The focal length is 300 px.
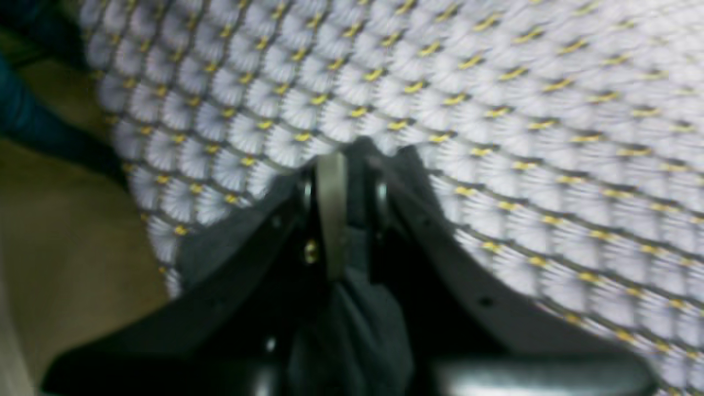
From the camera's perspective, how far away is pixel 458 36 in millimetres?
186

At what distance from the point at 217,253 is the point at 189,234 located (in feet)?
0.081

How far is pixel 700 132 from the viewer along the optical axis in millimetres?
173

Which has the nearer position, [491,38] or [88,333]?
[491,38]

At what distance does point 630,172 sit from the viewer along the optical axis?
6.87 inches

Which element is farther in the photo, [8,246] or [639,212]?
[8,246]

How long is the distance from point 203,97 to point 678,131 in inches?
11.47

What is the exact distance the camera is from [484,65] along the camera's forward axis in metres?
0.184

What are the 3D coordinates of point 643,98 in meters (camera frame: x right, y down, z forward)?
(0.173, -0.060, 0.177)

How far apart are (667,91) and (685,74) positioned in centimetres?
1.5

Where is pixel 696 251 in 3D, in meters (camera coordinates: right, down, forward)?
(0.196, 0.030, 0.168)

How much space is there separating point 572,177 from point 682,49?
0.104m

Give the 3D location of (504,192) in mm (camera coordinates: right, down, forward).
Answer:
(90, -4, 179)

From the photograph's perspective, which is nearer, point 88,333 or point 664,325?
point 664,325

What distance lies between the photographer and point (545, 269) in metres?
0.173

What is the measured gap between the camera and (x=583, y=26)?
0.594 feet

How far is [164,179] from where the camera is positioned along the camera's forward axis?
7.60 inches

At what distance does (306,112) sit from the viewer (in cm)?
19.0

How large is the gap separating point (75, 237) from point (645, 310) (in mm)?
1285

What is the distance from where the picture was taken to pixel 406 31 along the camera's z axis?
0.189 m

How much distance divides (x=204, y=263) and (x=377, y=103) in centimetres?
14.3
